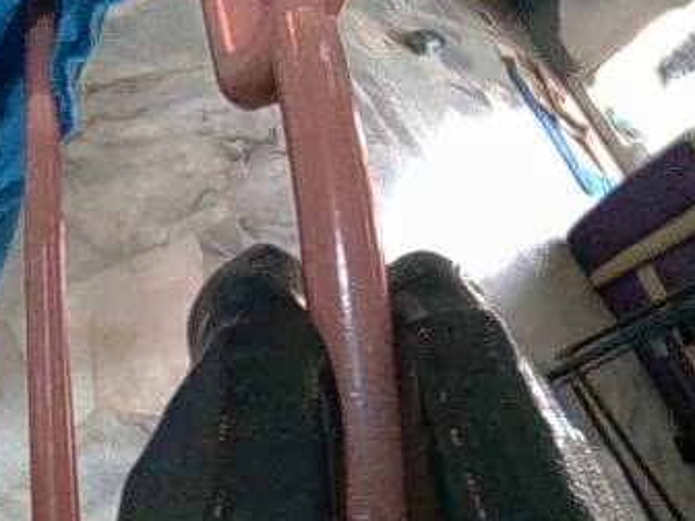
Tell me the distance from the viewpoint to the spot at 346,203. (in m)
0.079 m
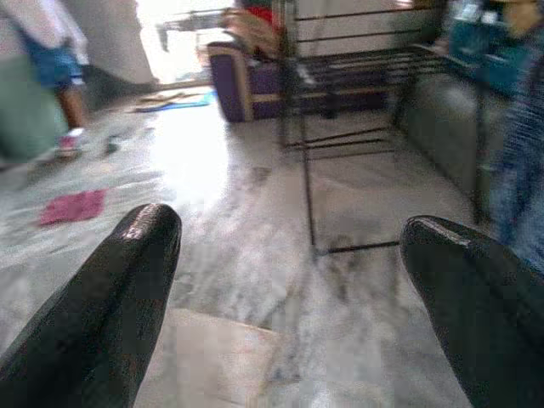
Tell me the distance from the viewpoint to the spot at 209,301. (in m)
0.985 m
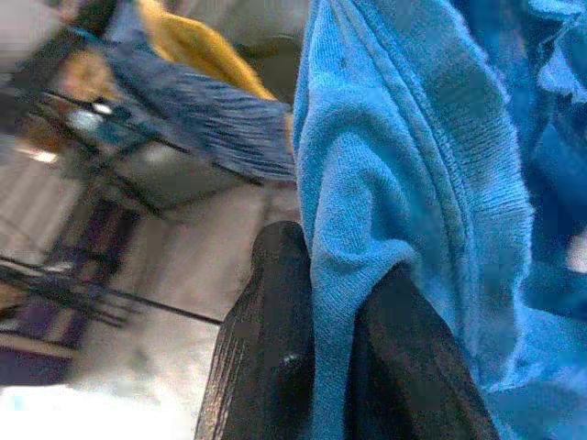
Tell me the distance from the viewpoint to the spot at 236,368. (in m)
0.057 m
